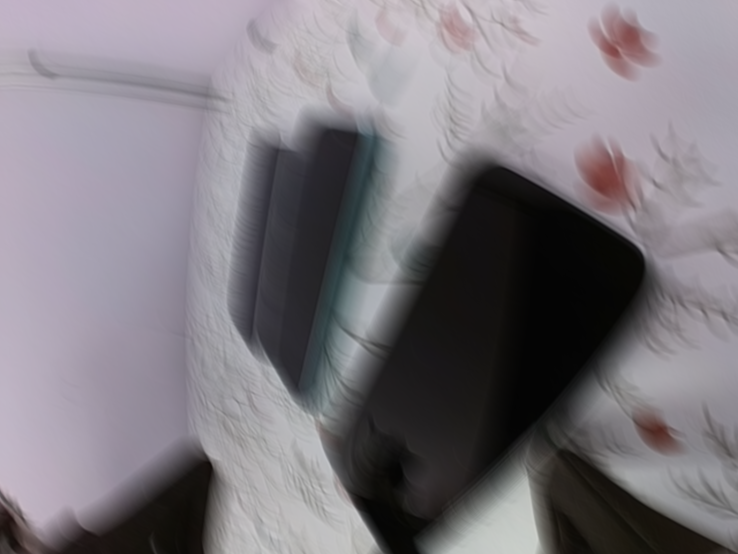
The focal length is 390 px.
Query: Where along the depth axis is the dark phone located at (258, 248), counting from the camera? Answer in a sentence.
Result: The picture puts the dark phone located at (258, 248) at a depth of 0.259 m.
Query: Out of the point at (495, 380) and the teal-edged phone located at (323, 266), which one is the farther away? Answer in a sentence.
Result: Comparing the point at (495, 380) with the teal-edged phone located at (323, 266), the object at greater depth is the teal-edged phone located at (323, 266).
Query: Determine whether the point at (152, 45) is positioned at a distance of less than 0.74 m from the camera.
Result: yep
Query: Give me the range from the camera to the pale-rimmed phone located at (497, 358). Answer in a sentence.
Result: The distance from the camera to the pale-rimmed phone located at (497, 358) is 0.105 m.
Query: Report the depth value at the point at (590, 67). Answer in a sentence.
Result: From the lens, the point at (590, 67) is about 0.088 m away.
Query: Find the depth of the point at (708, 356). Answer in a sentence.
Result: In this image, the depth of the point at (708, 356) is roughly 0.064 m.
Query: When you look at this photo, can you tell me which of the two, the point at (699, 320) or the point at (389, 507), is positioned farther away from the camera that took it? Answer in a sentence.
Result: When the point at (699, 320) and the point at (389, 507) are compared by camera distance, the farther is the point at (389, 507).
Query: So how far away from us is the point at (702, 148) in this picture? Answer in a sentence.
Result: In this image, the depth of the point at (702, 148) is roughly 0.065 m.
